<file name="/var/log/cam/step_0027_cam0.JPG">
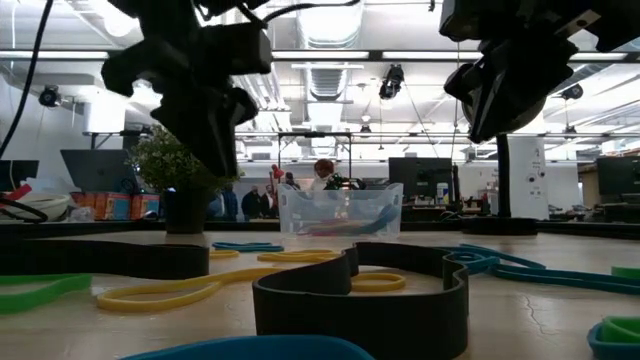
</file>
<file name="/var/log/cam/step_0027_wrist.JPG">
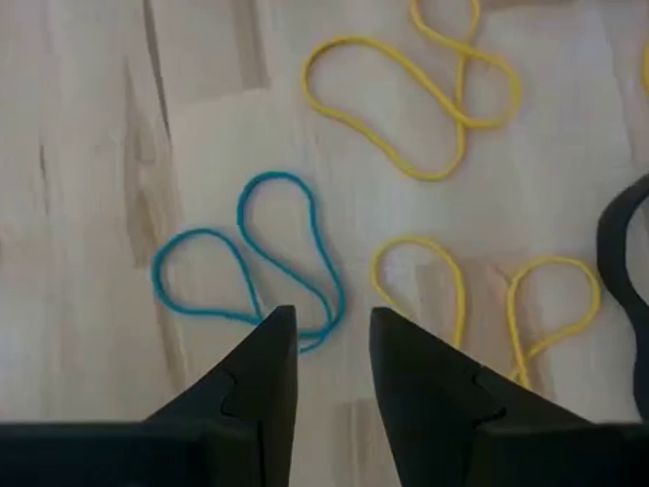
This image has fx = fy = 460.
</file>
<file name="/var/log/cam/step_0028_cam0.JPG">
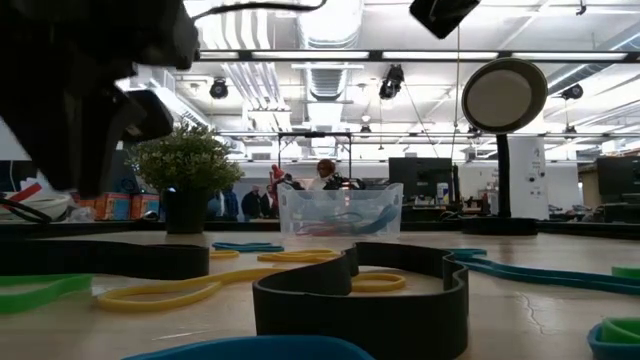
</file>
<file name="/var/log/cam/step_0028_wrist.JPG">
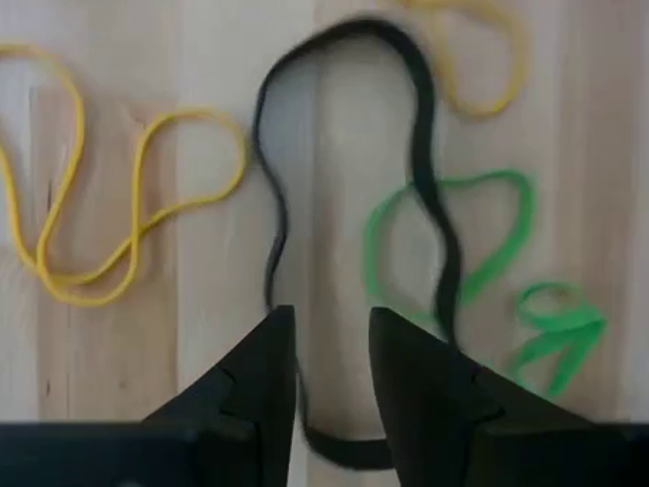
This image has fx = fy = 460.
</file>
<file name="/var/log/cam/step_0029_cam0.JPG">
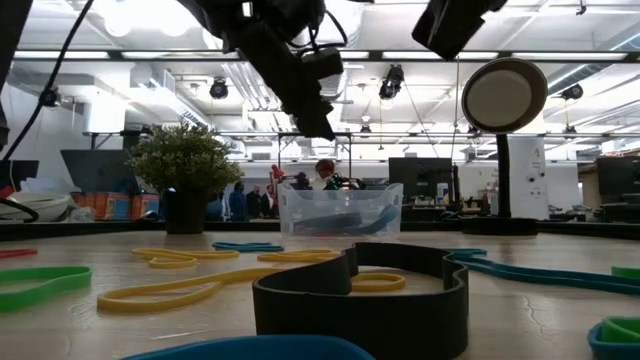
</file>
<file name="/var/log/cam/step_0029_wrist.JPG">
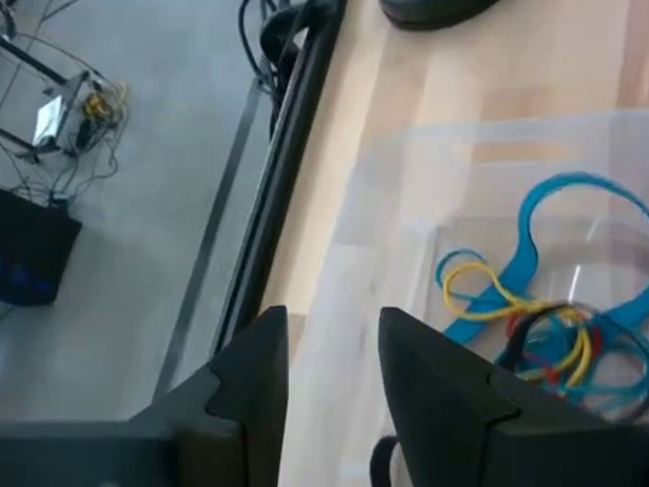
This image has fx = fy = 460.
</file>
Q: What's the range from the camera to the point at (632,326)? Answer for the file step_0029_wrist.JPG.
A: About 20.8 cm.
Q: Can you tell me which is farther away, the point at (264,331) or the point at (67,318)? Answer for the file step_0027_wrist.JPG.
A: The point at (67,318).
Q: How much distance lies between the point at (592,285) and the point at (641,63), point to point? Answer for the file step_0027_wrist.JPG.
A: About 8.6 cm.
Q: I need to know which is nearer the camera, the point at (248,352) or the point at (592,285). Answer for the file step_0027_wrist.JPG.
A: The point at (248,352).
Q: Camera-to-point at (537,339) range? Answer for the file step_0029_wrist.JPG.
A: About 22.0 cm.
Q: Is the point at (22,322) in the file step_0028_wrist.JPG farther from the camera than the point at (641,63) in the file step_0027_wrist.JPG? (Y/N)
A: N.
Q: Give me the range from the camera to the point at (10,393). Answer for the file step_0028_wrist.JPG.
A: About 13.6 cm.
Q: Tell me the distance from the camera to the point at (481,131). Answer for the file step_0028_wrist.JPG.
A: About 16.4 cm.
